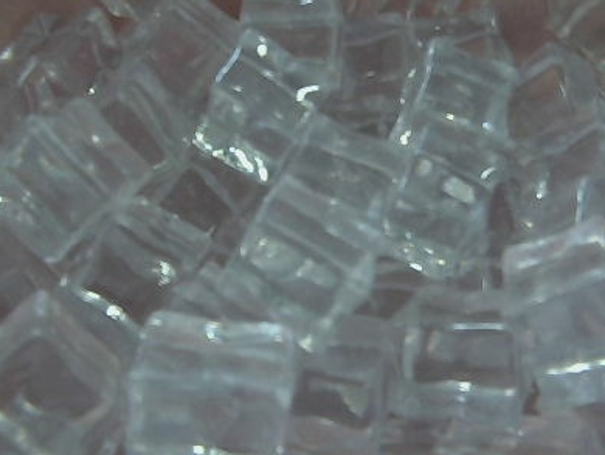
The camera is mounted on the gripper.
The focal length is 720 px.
Compared with point (8, 2), is point (427, 384) farther from the camera?
(a) Yes
(b) No
b
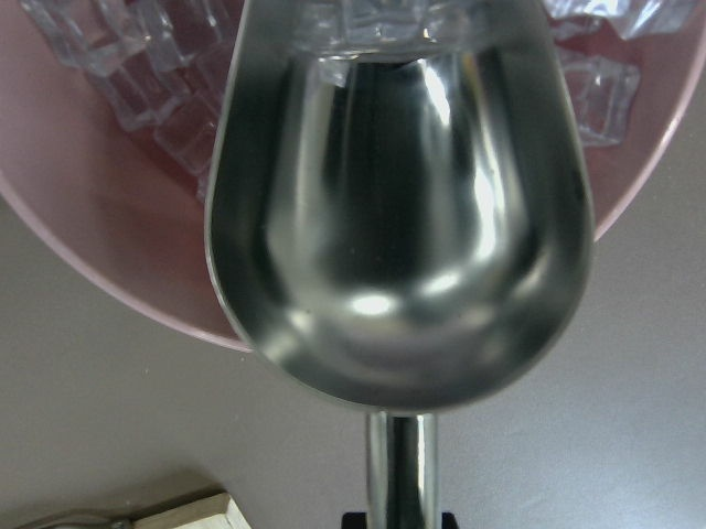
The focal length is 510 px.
Compared with point (462, 39), is point (139, 238) farther from the camera?
(a) No
(b) Yes
b
